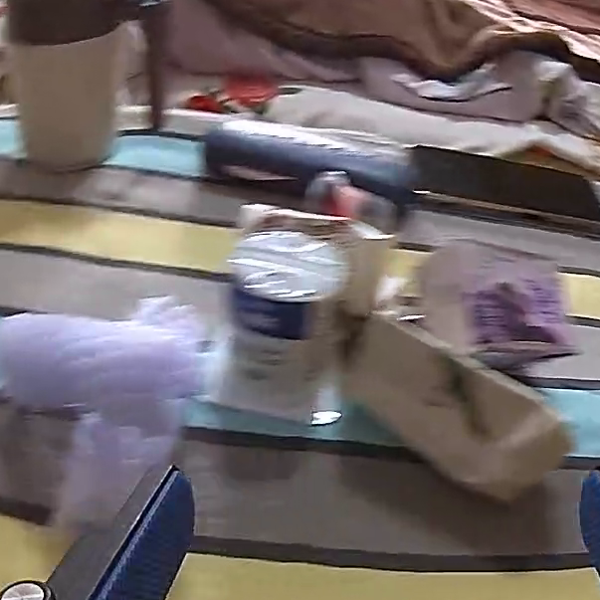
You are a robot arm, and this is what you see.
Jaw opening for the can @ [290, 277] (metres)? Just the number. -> 0.042
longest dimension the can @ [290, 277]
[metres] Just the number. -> 0.078
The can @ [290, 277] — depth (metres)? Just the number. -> 0.236
